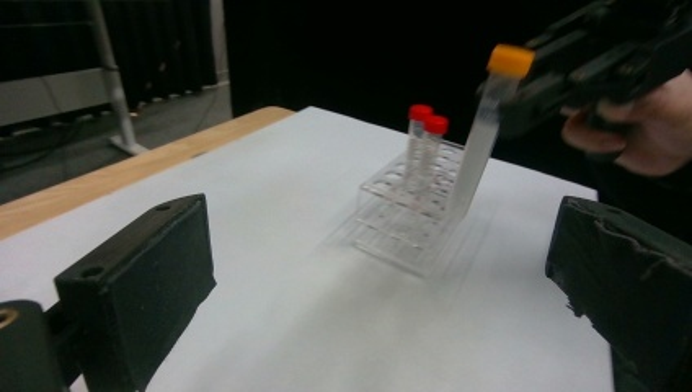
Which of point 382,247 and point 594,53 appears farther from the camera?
point 382,247

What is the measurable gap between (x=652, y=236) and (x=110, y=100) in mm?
1941

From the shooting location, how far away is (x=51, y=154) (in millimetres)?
1651

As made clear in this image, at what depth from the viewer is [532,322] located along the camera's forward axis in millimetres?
299

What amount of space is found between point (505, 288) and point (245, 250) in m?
0.25

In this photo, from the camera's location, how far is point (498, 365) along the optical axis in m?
0.26

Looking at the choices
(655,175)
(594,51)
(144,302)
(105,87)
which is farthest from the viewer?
(105,87)

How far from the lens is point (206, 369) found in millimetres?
240

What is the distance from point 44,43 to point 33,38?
1.64 inches

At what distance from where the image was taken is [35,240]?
32.7cm

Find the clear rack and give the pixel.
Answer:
(408, 221)

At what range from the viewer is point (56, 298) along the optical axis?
0.28 metres

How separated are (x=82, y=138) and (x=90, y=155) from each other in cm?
23.0

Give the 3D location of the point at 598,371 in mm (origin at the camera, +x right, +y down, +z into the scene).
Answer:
(190, 132, 265)

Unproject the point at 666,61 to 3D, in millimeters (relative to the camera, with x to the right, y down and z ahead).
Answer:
(178, -75, 195)

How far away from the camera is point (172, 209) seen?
0.252 feet

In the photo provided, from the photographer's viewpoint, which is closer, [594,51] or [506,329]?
[594,51]

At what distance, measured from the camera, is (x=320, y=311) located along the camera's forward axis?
0.953 ft
